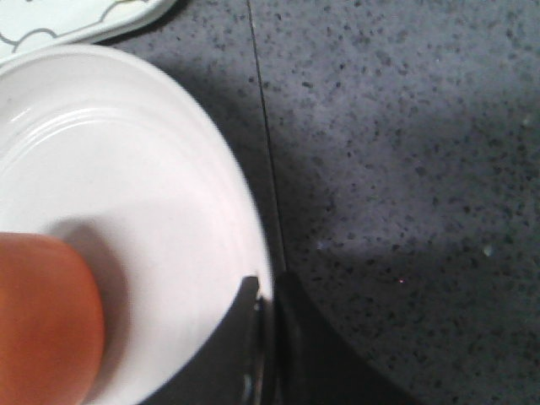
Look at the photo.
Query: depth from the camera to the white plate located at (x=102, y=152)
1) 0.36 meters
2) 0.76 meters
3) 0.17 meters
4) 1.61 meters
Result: 3
